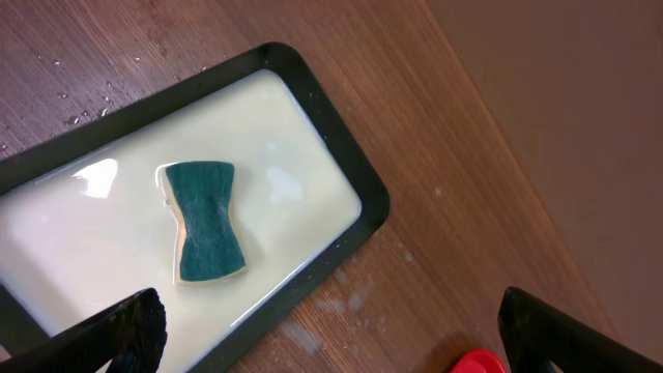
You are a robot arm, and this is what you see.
- how far left or right do the fingers have to go to be in line with the green sponge at (208, 220)
- 9.0 centimetres to the left.
- What is the Euclidean distance from the gripper fingertips to the dark-rimmed cream tray at (342, 155)?
- 23.9 centimetres.
- if the hand moves 20 centimetres straight ahead, does it still fall short of the green sponge at (208, 220)
Answer yes or no.
- No.
